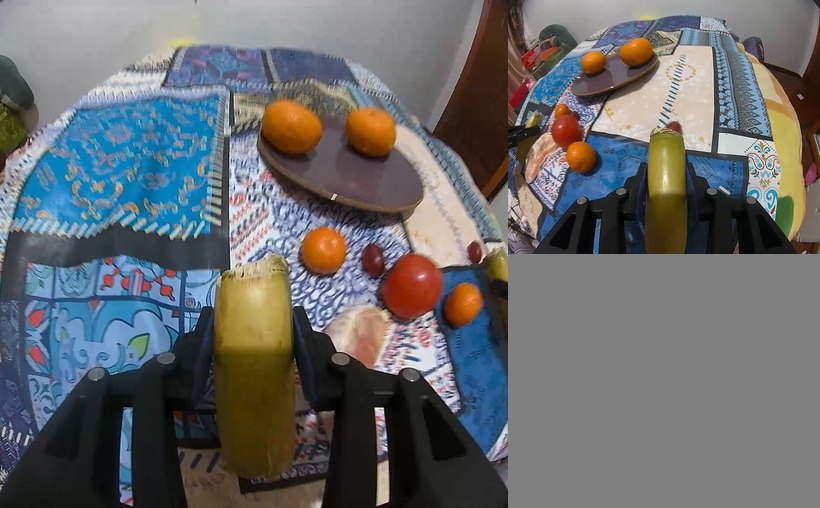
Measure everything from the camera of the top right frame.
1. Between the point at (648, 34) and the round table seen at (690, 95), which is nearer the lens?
The round table seen at (690, 95).
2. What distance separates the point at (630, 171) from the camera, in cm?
13.6 cm.
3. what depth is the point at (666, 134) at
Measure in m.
0.109 m.
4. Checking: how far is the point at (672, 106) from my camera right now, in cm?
17.9 cm.
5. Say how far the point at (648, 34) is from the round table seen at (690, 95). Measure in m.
0.369 m.
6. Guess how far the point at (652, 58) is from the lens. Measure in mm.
242 mm.
